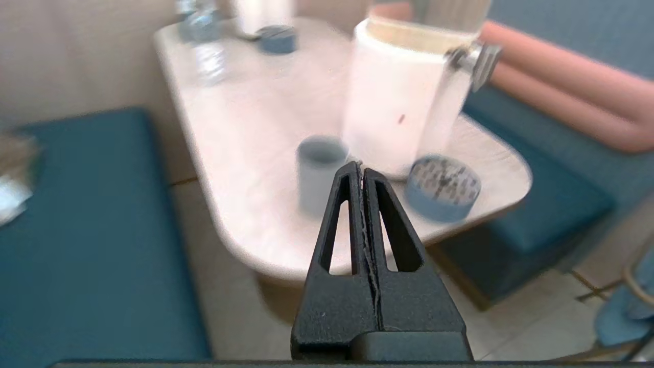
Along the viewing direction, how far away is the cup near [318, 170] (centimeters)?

47 cm

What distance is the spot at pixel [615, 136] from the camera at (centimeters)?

111 cm

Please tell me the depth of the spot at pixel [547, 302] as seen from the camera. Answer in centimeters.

134 cm

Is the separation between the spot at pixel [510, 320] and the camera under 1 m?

no

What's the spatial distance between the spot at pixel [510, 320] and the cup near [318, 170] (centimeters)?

121 cm

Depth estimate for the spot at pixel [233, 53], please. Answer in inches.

41 in

